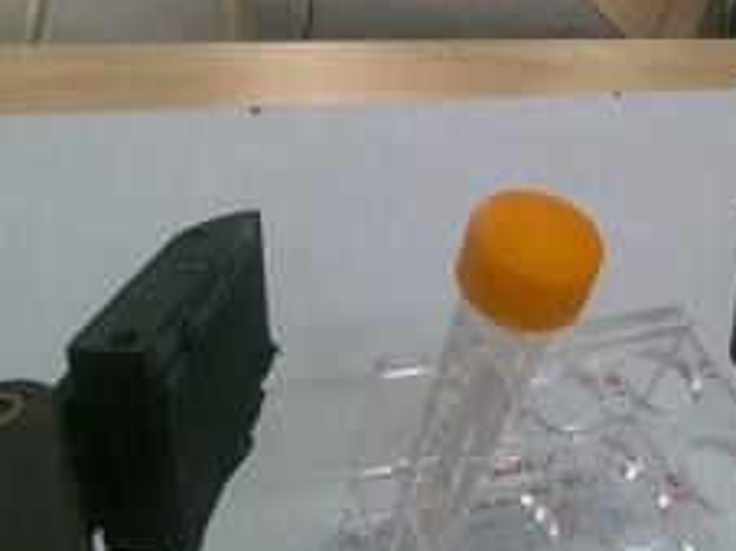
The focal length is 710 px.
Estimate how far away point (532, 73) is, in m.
0.443
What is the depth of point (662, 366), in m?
0.158
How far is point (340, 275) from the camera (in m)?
0.260
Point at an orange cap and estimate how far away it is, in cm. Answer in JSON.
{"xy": [532, 242], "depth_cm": 10.4}
